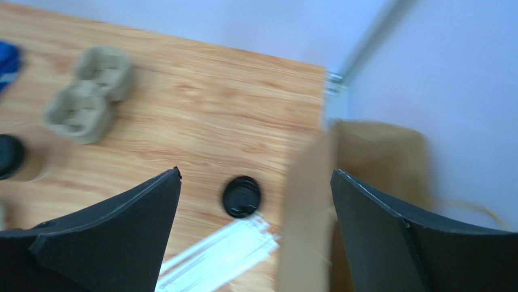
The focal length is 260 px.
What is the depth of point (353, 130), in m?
0.369
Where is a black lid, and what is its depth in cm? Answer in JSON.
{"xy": [11, 146], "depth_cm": 47.8}
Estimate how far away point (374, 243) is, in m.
0.095
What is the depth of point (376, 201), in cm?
9.5
